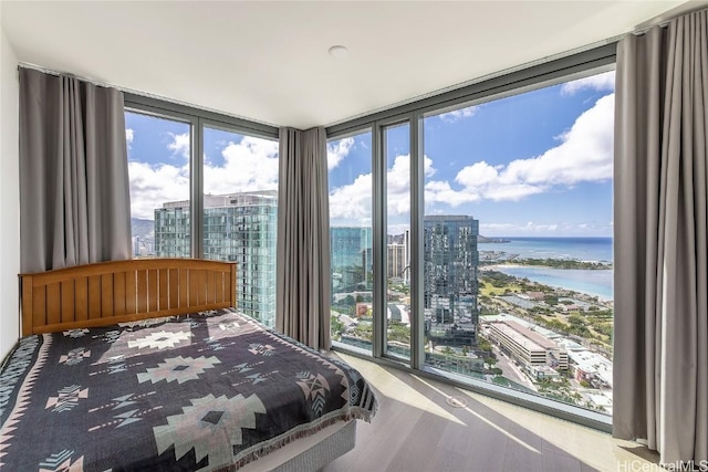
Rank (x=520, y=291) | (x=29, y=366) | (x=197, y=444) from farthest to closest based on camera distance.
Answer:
1. (x=520, y=291)
2. (x=29, y=366)
3. (x=197, y=444)

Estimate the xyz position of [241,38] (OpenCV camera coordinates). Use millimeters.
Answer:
(-664, -1171, 1947)

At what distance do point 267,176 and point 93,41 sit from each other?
72.4 inches

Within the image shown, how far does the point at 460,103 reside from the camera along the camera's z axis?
8.86ft

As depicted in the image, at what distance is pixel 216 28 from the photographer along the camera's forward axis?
1.86 m

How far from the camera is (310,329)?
3.59 meters

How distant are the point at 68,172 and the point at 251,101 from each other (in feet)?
4.79

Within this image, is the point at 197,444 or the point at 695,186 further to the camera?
the point at 695,186

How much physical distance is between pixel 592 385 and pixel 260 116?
139 inches

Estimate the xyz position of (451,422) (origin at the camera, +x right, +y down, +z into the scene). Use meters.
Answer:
(0.66, 1.27, 2.24)

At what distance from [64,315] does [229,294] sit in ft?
3.84

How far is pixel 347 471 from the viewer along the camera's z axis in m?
1.80

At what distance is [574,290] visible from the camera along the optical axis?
7.53 ft

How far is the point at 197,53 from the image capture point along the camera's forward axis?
2.11m

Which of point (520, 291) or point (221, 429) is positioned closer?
point (221, 429)

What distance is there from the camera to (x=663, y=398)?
5.80 feet

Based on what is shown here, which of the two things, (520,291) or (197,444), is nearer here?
(197,444)

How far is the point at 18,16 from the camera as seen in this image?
175 cm

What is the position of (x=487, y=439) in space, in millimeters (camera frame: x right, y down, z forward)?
(836, 1276, 2064)

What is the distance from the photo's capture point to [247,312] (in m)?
3.53

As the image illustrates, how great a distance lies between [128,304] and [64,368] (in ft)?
3.30

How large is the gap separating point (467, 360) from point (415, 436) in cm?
93

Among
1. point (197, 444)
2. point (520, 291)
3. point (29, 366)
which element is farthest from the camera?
point (520, 291)
